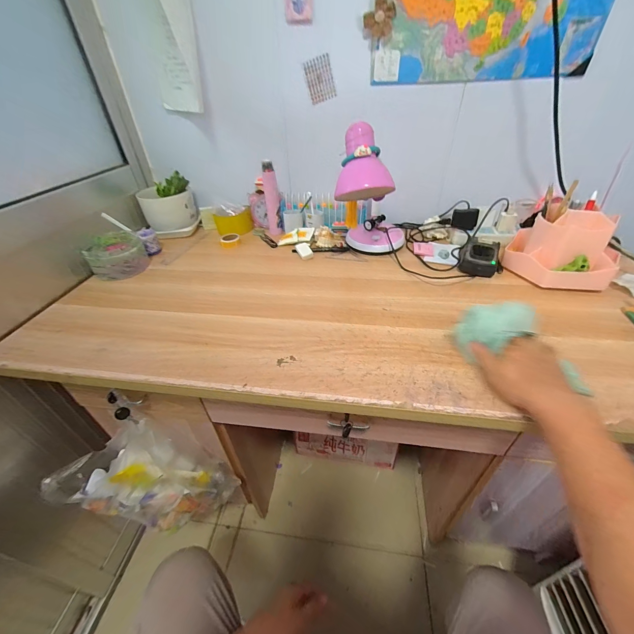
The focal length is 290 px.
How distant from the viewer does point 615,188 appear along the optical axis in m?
0.717

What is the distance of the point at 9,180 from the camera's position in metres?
0.484

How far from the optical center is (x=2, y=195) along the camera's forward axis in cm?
49.2

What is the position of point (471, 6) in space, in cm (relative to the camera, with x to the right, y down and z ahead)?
(29.1, -58.7, 55.8)

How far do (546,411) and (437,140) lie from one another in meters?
0.645

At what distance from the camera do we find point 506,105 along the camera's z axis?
0.641 m

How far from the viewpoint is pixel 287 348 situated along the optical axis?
469 mm

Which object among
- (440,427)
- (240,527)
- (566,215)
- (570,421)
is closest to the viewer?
(570,421)

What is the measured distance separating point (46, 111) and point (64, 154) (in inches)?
3.57

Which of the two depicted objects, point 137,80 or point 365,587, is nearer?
point 137,80

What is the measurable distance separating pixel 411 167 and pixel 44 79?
2.484 feet

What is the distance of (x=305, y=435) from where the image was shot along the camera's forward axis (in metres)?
0.985

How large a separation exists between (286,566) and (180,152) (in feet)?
3.745

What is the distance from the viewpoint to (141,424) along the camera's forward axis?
1.666 feet

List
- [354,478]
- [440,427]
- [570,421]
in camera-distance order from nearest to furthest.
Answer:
1. [570,421]
2. [440,427]
3. [354,478]

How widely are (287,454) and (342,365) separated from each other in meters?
0.762

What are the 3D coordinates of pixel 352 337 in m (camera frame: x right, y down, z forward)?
(0.059, 0.033, 0.484)

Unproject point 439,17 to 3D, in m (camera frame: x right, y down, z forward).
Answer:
(0.238, -0.581, 0.573)

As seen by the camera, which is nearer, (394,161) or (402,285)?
(402,285)

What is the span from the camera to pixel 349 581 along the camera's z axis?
30.59 inches

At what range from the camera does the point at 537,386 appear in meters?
0.337

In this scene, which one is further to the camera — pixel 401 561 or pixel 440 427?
pixel 401 561

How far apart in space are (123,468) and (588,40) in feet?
3.929
